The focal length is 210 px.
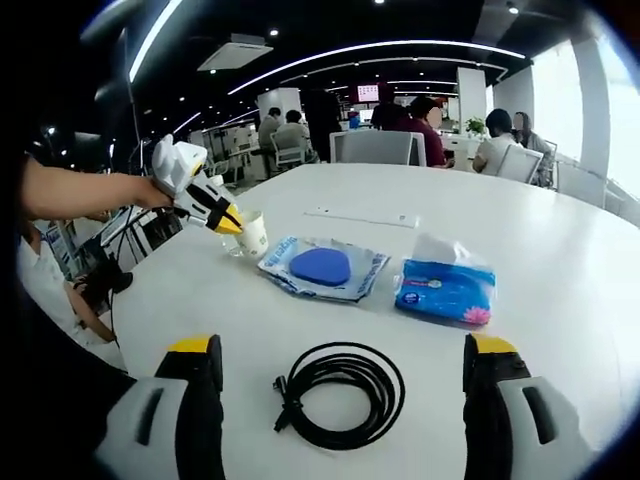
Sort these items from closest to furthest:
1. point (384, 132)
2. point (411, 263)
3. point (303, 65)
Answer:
1. point (411, 263)
2. point (384, 132)
3. point (303, 65)

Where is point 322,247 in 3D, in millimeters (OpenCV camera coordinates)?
(-27, 7, 400)

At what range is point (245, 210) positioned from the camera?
2.255ft

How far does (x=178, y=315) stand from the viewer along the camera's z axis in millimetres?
295

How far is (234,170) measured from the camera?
416.7 cm

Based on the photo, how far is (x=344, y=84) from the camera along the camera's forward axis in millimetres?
4591

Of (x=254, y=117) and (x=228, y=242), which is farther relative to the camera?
(x=254, y=117)

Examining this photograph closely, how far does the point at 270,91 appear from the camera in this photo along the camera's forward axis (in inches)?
165.96

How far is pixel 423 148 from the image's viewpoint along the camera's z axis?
42.94 inches

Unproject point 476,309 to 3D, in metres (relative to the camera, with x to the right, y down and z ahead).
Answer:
(0.182, 0.085, 0.223)

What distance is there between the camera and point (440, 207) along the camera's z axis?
1.725 feet

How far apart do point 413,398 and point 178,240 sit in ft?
2.47

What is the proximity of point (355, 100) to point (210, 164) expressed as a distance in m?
3.64

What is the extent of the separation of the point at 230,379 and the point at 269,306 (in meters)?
0.13

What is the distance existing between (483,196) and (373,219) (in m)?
0.42

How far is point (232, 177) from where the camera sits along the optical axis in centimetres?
423.3

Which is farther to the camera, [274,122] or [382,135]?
[274,122]
